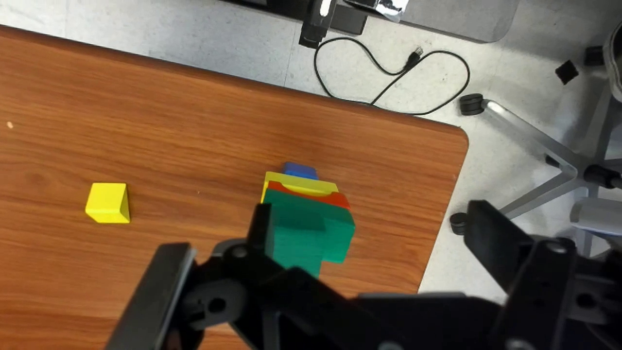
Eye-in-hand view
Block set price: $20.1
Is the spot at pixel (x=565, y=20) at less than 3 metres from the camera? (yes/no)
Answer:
yes
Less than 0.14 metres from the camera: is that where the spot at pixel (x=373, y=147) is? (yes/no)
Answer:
no
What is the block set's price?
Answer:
It is $20.1.
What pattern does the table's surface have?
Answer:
It has a brown wood-grain pattern.
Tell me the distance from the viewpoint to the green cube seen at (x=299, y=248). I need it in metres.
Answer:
0.203
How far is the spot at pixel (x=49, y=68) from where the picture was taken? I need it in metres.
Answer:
0.304
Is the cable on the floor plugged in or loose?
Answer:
The visible plug end of the cable is lying loose on the floor.
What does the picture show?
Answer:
A black gripper is over a wooden table with colourful blocks on it, with a cable and chair-like metal legs on the pale floor beyond.
